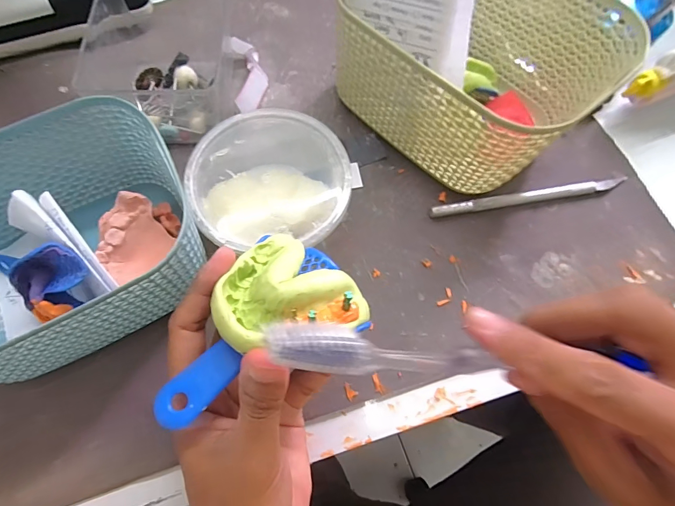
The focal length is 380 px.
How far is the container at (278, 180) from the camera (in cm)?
26.1
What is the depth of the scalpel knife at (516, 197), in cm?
26.9
